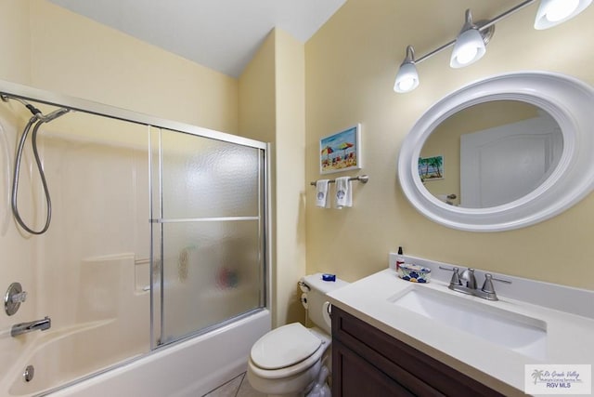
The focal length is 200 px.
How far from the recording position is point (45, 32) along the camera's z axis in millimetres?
1412

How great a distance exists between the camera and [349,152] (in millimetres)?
1445

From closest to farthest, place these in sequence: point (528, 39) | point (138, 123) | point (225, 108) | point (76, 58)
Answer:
point (528, 39) → point (138, 123) → point (76, 58) → point (225, 108)

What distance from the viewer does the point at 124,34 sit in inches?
66.6

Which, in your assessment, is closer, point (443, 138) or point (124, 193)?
point (443, 138)

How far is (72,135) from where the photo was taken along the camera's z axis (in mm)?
1467

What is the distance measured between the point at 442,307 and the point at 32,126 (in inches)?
98.1

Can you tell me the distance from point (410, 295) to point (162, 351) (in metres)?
1.47

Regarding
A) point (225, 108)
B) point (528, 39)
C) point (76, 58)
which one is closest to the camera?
point (528, 39)

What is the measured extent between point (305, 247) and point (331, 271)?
342 millimetres

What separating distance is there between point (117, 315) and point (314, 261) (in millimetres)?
1581

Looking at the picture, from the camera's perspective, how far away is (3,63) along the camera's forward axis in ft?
3.39

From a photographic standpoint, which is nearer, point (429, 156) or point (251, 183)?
point (429, 156)

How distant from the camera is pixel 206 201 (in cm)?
150

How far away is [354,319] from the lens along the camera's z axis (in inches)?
30.9

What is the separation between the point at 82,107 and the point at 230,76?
5.06 ft

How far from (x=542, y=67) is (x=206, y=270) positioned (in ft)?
6.80

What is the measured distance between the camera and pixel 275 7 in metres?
1.51

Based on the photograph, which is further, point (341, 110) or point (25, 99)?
point (341, 110)

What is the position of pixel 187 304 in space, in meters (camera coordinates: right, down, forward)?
(-0.78, 0.76, 1.46)

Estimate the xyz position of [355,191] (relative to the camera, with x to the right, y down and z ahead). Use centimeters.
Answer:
(41, -5, 143)

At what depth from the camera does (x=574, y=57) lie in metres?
0.72

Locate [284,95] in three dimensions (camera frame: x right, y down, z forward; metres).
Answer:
(-0.11, -0.87, 1.73)
